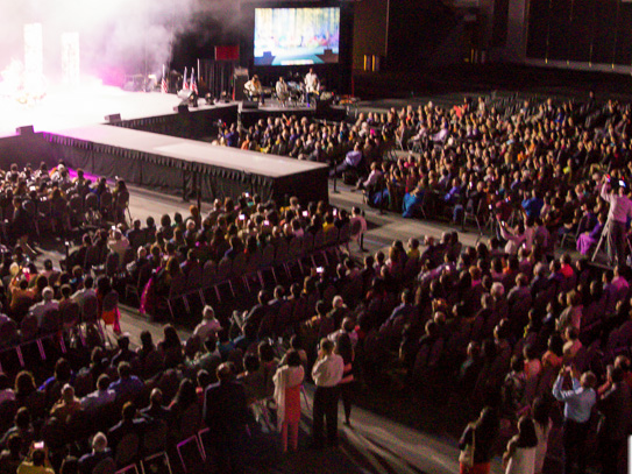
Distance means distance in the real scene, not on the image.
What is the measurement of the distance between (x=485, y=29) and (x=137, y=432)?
35.6 meters

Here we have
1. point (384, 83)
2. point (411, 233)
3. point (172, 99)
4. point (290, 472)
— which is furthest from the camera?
point (384, 83)

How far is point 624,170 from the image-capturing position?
19.1m

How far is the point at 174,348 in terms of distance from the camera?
908cm

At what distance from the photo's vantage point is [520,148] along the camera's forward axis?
20.2 metres

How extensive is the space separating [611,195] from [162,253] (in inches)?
292

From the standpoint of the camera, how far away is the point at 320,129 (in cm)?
2304

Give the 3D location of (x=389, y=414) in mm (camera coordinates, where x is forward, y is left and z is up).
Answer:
(9926, -772, -1926)

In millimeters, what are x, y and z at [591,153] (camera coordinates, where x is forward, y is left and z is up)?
(21030, -6152, 1919)

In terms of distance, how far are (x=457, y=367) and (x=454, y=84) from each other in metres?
26.4

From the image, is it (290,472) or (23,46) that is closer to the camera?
(290,472)

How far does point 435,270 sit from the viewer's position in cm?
1196

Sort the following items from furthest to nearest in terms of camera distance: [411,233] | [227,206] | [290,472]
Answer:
[411,233], [227,206], [290,472]

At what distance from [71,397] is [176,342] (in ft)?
5.66

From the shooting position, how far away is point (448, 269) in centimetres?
1148

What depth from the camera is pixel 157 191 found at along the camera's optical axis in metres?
19.2

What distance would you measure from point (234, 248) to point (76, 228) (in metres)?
4.42

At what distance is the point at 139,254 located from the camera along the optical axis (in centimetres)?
1279

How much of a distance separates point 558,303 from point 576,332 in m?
1.78

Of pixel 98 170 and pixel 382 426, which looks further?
pixel 98 170

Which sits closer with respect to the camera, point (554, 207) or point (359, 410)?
point (359, 410)

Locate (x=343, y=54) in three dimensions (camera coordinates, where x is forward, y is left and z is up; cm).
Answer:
(3296, -99, 679)

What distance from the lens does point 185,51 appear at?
3036 centimetres
